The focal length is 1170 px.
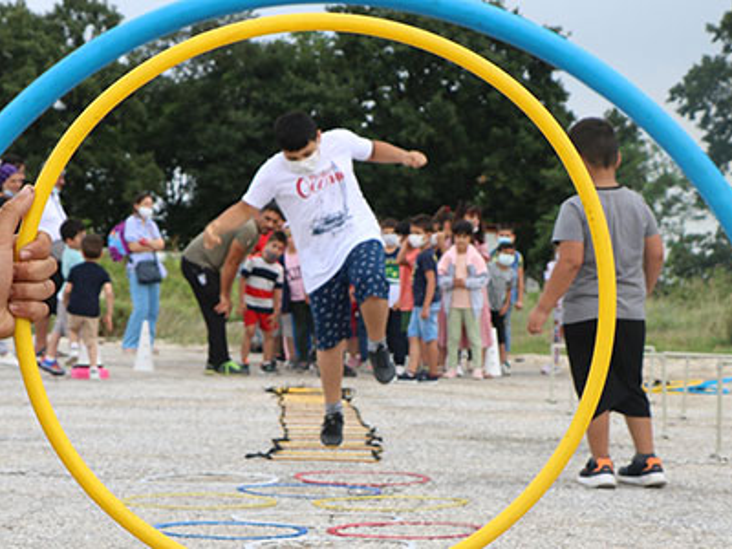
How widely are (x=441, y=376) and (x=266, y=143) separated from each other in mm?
33267

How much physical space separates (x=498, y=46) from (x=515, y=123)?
3368 mm

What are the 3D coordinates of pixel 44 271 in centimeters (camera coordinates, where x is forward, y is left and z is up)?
(249, 69, 1)

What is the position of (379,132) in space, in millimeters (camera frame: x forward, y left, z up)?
(43793, -511, 5307)

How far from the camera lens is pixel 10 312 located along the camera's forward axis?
2433mm

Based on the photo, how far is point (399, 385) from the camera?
1251 cm

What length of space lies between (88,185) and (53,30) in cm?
700

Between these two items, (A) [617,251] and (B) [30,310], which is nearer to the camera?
(B) [30,310]

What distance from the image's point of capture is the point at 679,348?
58.4ft

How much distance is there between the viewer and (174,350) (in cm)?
1754

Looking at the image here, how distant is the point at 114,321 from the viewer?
65.8ft

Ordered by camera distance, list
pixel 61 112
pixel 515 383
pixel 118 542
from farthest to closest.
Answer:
pixel 61 112 → pixel 515 383 → pixel 118 542

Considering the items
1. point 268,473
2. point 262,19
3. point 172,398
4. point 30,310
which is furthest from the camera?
point 172,398

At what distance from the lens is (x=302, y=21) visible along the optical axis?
3.17 m

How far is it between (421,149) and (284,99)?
19.8 ft

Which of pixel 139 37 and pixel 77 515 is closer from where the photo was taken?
pixel 139 37

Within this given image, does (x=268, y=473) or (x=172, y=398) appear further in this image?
(x=172, y=398)

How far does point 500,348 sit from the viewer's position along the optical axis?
14995 mm

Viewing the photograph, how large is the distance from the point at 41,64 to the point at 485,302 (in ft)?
120

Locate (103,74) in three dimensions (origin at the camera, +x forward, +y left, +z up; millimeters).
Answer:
(40376, 9091, 6936)

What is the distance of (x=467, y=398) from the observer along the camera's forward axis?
11.1 m

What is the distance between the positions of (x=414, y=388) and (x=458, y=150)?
106 feet

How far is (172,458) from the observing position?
6.87m
